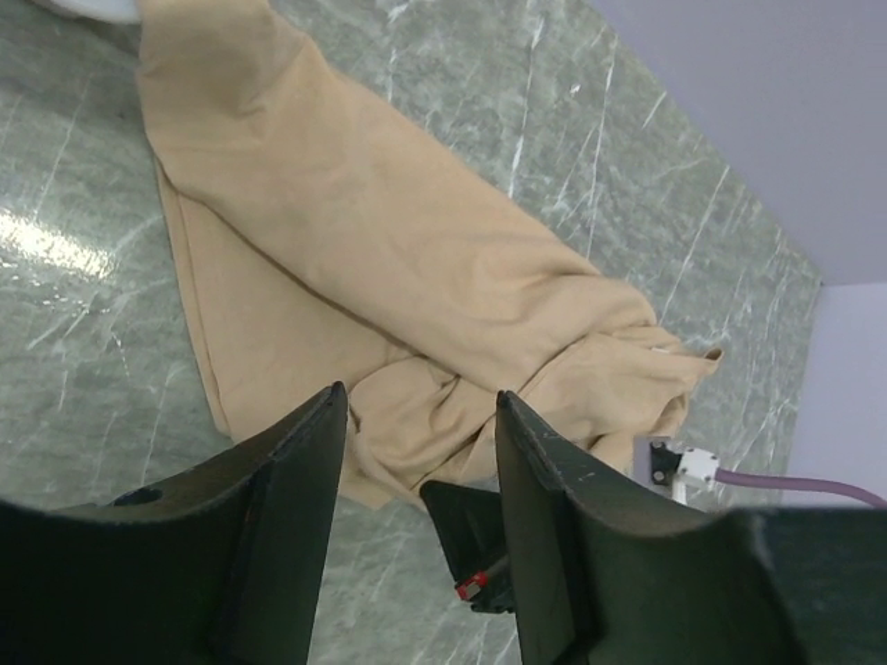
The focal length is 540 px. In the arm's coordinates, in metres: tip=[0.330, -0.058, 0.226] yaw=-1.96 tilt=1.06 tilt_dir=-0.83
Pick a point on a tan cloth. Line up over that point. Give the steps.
Tan cloth: pixel (343, 250)
Spot straight below the gripper: (214, 371)
Error right in the picture ≈ 0.080 m
Error up in the picture ≈ 0.081 m
Picture right, in the arm's axes = (cos(yaw), sin(yaw)) = (cos(-1.96), sin(-1.96)) = (-0.379, -0.925)
Picture up, in the arm's axes = (-sin(yaw), cos(yaw)) = (0.925, -0.379)
Move = error right · picture right + error up · picture up = 0.080 · (-0.379, -0.925) + 0.081 · (0.925, -0.379) = (0.045, -0.105) m
Target = tip + move = (0.330, -0.058) + (0.045, -0.105) = (0.375, -0.163) m
Distance to move = √(0.045² + (-0.105)²) = 0.114 m
Lined up before moving (within 0.02 m)? 0.114 ≥ 0.02, so no
